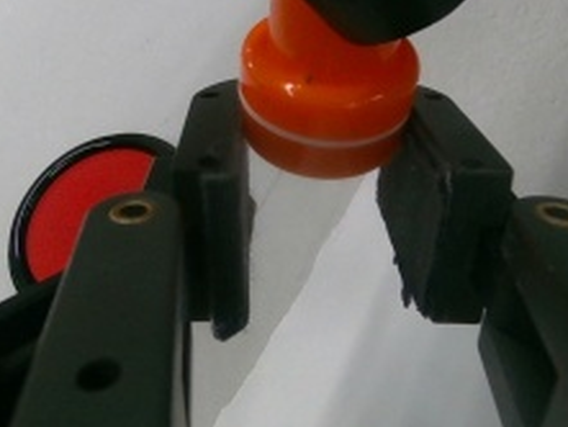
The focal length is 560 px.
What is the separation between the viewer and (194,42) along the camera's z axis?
0.751 ft

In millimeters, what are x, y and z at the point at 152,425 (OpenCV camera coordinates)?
(-10, 17, 45)

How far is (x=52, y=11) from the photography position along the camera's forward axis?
0.851ft

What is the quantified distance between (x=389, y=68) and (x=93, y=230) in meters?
0.047

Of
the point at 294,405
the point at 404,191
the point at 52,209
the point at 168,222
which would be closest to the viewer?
the point at 168,222

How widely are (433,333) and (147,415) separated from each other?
0.411 ft

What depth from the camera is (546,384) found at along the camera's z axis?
76mm

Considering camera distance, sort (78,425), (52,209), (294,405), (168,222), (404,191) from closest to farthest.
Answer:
(78,425)
(168,222)
(404,191)
(294,405)
(52,209)

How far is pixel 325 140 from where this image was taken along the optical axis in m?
0.088

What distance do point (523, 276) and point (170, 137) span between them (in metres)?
0.158

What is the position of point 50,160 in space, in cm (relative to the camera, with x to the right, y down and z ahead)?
(-9.2, -2.1, 21.8)

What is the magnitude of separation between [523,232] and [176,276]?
4.6cm

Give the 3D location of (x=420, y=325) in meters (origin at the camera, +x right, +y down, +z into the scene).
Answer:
(0.038, 0.031, 0.160)

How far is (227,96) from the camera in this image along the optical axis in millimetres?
97

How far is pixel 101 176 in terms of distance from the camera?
193 mm

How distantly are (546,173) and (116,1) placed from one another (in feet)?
0.647

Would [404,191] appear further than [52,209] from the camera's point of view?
No

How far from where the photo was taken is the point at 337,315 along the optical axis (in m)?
0.166

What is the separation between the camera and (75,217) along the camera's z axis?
0.188 meters

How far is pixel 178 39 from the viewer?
232 millimetres

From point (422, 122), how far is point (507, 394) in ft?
0.138

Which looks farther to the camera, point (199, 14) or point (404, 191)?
point (199, 14)

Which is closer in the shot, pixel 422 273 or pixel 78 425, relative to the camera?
pixel 78 425
